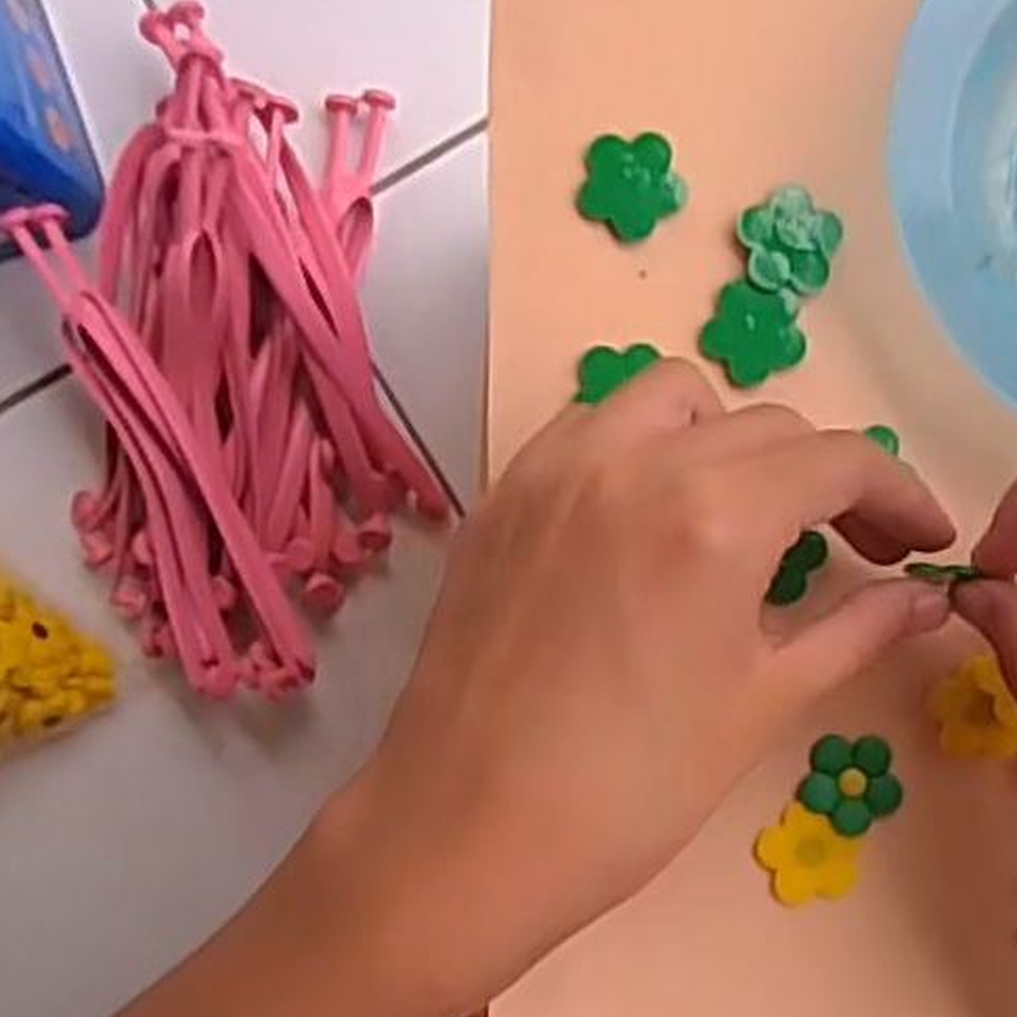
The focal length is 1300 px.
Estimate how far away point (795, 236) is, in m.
0.294
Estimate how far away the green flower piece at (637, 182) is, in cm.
29.4
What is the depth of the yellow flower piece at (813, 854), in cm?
30.8
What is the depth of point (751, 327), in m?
0.298
